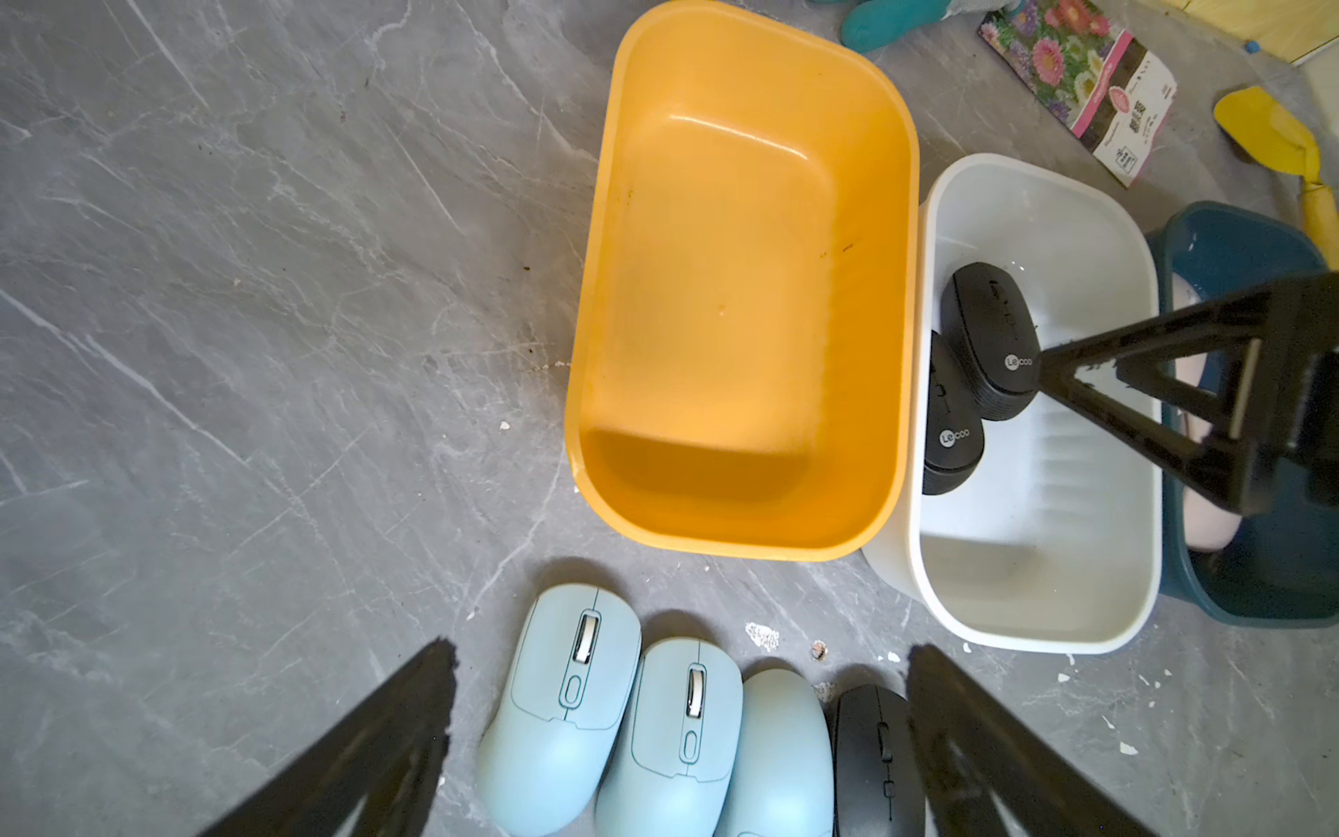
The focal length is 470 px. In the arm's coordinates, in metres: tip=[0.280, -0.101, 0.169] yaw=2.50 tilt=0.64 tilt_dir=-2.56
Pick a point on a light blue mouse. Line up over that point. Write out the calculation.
Light blue mouse: pixel (551, 734)
Spot straight below the gripper: (599, 547)
Gap right in the image ≈ -0.023 m
Gap up in the image ≈ -0.068 m
Image right, in the arm's axes = (cos(yaw), sin(yaw)) = (cos(2.50), sin(2.50)) = (-0.801, 0.598)
Image up, in the arm's axes = (-sin(yaw), cos(yaw)) = (-0.598, -0.801)
Move = gap right × image right + gap up × image up = -0.023 × (-0.801, 0.598) + (-0.068) × (-0.598, -0.801) = (0.059, 0.041) m
Target = tip + move = (0.280, -0.101) + (0.059, 0.041) = (0.339, -0.060) m
Distance to move = √(0.059² + 0.041²) = 0.072 m
Lined up before moving (within 0.02 m)? 0.072 ≥ 0.02, so no
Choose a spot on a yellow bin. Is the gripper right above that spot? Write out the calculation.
Yellow bin: pixel (741, 356)
Spot straight below the gripper: (599, 547)
Gap right in the image ≈ 0.082 m
Gap up in the image ≈ 0.101 m
Image right, in the arm's axes = (cos(yaw), sin(yaw)) = (cos(2.50), sin(2.50)) = (-0.801, 0.598)
Image up, in the arm's axes = (-sin(yaw), cos(yaw)) = (-0.598, -0.801)
Move = gap right × image right + gap up × image up = 0.082 × (-0.801, 0.598) + 0.101 × (-0.598, -0.801) = (-0.126, -0.032) m
Target = tip + move = (0.280, -0.101) + (-0.126, -0.032) = (0.154, -0.133) m
Distance to move = √((-0.126)² + (-0.032)²) = 0.130 m
Lined up (within 0.02 m)? 0.130 ≥ 0.02, so no
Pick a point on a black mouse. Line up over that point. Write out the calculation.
Black mouse: pixel (983, 306)
Spot straight below the gripper: (599, 547)
Gap right in the image ≈ 0.224 m
Gap up in the image ≈ 0.130 m
Image right, in the arm's axes = (cos(yaw), sin(yaw)) = (cos(2.50), sin(2.50)) = (-0.801, 0.598)
Image up, in the arm's axes = (-sin(yaw), cos(yaw)) = (-0.598, -0.801)
Move = gap right × image right + gap up × image up = 0.224 × (-0.801, 0.598) + 0.130 × (-0.598, -0.801) = (-0.257, 0.030) m
Target = tip + move = (0.280, -0.101) + (-0.257, 0.030) = (0.023, -0.071) m
Distance to move = √((-0.257)² + 0.030²) = 0.259 m
Lined up before moving (within 0.02 m)? 0.259 ≥ 0.02, so no
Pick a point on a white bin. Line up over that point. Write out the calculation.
White bin: pixel (1029, 556)
Spot straight below the gripper: (599, 547)
Gap right in the image ≈ 0.275 m
Gap up in the image ≈ -0.014 m
Image right, in the arm's axes = (cos(yaw), sin(yaw)) = (cos(2.50), sin(2.50)) = (-0.801, 0.598)
Image up, in the arm's axes = (-sin(yaw), cos(yaw)) = (-0.598, -0.801)
Move = gap right × image right + gap up × image up = 0.275 × (-0.801, 0.598) + (-0.014) × (-0.598, -0.801) = (-0.212, 0.176) m
Target = tip + move = (0.280, -0.101) + (-0.212, 0.176) = (0.068, 0.075) m
Distance to move = √((-0.212)² + 0.176²) = 0.276 m
Lined up before moving (within 0.02 m)? 0.276 ≥ 0.02, so no
